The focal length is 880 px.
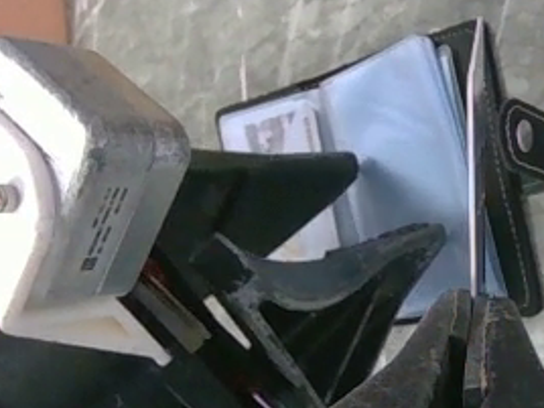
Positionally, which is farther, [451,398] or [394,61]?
[394,61]

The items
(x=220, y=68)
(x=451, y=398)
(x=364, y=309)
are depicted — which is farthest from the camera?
(x=220, y=68)

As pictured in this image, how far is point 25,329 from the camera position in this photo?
0.652ft

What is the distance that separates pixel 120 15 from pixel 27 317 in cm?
31.2

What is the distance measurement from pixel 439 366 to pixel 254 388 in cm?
14.5

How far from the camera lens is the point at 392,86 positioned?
0.32 metres

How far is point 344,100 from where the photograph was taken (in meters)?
0.34

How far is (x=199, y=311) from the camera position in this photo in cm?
23.9

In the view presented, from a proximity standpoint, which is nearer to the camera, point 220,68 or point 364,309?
point 364,309

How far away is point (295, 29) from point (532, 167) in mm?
136

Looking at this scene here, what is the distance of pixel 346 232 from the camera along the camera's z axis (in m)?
0.35

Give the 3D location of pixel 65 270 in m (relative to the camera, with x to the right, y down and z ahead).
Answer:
(-0.040, 0.014, 0.196)

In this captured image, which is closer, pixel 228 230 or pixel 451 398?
pixel 451 398

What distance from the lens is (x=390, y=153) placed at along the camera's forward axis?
32.7cm

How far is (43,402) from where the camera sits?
243 mm

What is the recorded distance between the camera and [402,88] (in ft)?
1.04

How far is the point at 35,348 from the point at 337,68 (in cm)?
16.7

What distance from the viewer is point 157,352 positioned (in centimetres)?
22.8

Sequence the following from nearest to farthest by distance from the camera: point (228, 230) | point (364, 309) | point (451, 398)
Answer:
1. point (451, 398)
2. point (364, 309)
3. point (228, 230)

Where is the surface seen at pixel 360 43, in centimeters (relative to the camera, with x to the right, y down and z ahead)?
(3.5, -6.3, 34.7)

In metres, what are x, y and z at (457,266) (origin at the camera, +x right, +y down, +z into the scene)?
(0.065, 0.022, 0.309)

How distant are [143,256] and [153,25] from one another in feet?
0.87

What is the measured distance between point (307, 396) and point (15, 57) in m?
0.12
